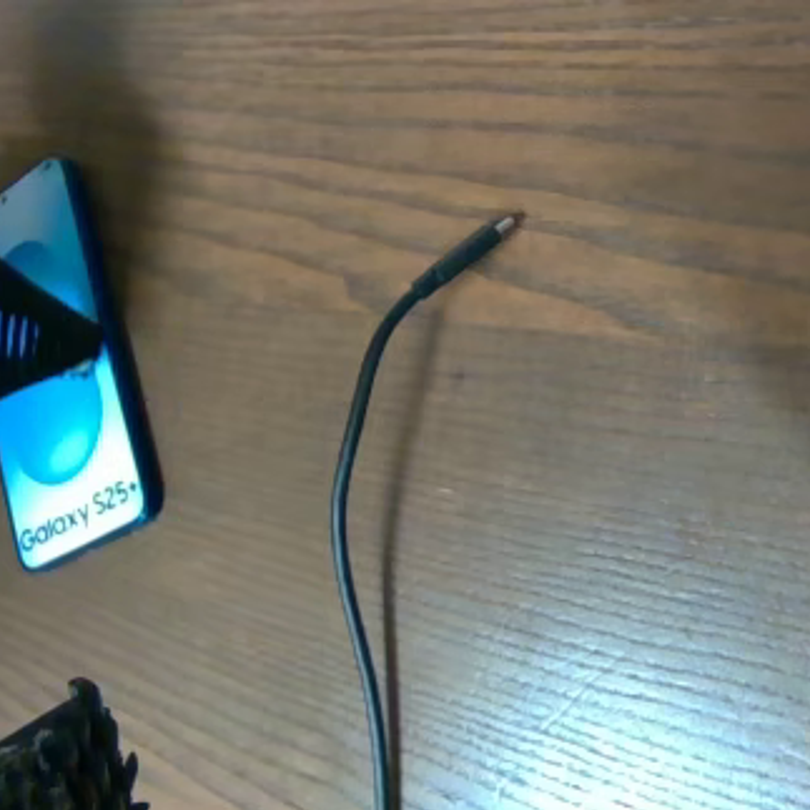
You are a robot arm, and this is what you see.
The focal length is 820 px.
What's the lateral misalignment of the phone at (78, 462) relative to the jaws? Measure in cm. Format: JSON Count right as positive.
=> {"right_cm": -16.0}
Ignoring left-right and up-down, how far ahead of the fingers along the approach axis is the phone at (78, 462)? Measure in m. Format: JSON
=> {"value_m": 0.204}
